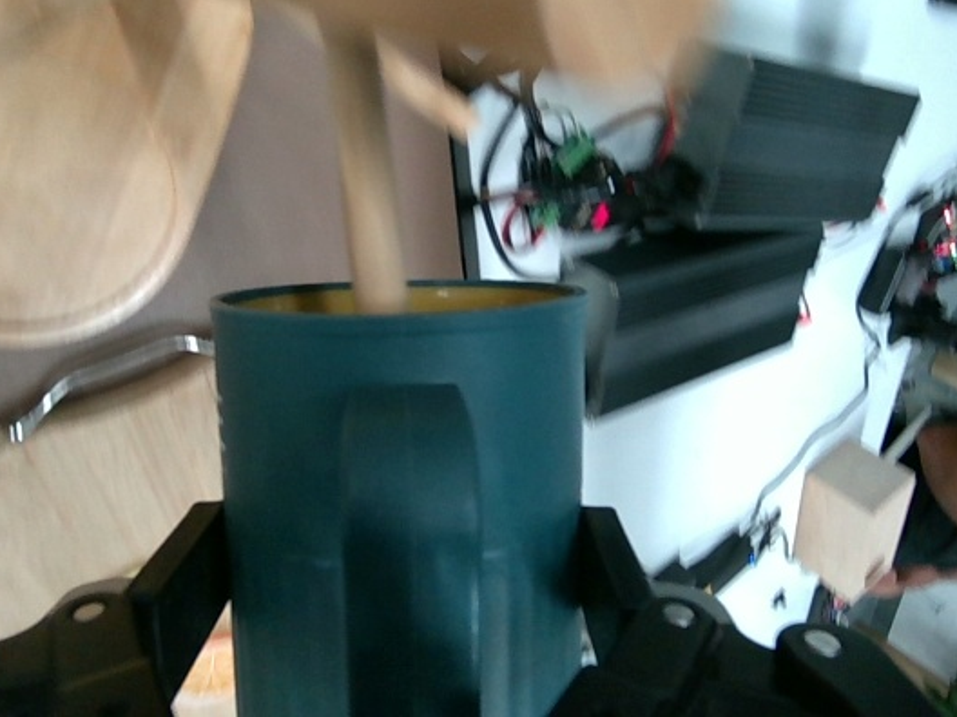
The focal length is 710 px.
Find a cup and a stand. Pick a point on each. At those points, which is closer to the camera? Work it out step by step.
Cup: at (401, 466), depth ≈ 9.6 cm
Stand: at (372, 156), depth ≈ 11.9 cm
Depths: 9.6 < 11.9
Closer: cup
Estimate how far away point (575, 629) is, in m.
0.137
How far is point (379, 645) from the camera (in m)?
0.096
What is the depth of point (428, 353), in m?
0.108
